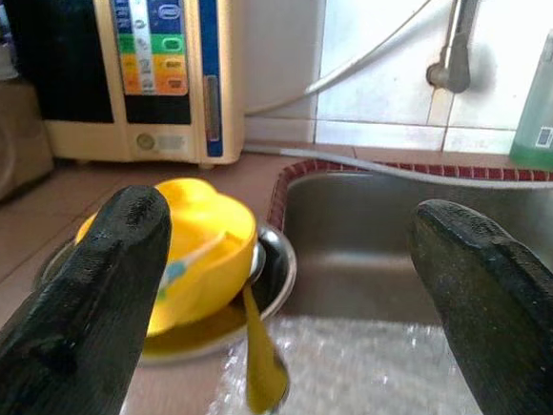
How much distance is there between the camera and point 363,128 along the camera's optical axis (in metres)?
0.581

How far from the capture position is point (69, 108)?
41.6 centimetres

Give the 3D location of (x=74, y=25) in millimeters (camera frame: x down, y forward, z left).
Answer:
(-183, 376, 202)

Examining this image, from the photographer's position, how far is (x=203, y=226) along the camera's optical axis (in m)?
0.293

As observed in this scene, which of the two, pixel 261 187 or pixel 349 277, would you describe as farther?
pixel 349 277

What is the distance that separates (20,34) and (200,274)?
357 mm

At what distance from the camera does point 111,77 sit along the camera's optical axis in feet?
1.306

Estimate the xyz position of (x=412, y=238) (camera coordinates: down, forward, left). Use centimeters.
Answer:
(0.8, 10.3, -3.6)

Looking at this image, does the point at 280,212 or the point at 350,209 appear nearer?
the point at 280,212

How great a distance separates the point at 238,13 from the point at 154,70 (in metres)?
0.105

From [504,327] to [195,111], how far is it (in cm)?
39.0

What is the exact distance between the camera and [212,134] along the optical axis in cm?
42.7

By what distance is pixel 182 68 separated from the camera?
0.393m

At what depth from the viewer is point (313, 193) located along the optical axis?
51.1 centimetres

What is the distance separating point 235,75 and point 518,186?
1.252 feet

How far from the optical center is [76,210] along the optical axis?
37.7 cm
